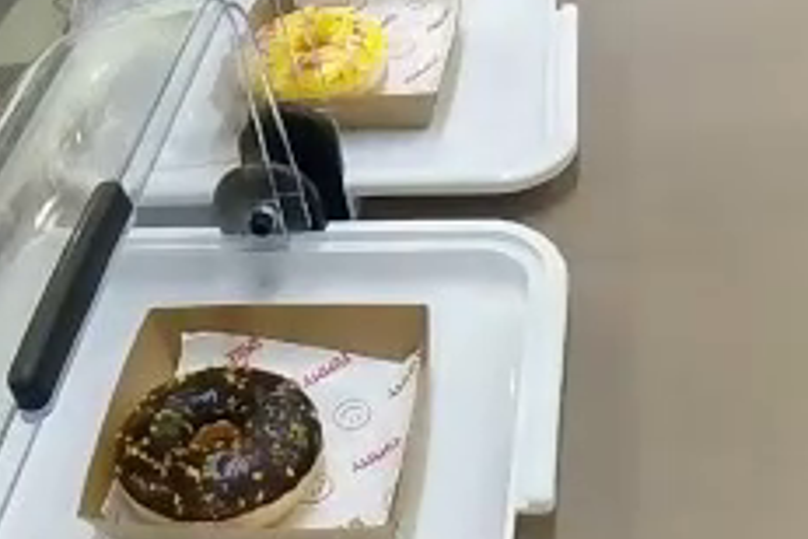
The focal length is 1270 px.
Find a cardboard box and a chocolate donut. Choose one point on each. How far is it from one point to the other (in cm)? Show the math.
Cardboard box: pixel (372, 330), depth ~ 60.4 cm
Chocolate donut: pixel (225, 442), depth ~ 55.4 cm
Gap across the image ~ 8.1 cm
Depth gap = 60.4 - 55.4 = 5.0 cm
Distance = sqrt(gap across the image**2 + depth gap**2) = sqrt(8.1**2 + 5.0**2) = 9.5 cm
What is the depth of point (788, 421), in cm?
55.3
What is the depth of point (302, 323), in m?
0.61
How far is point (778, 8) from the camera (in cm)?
79.7
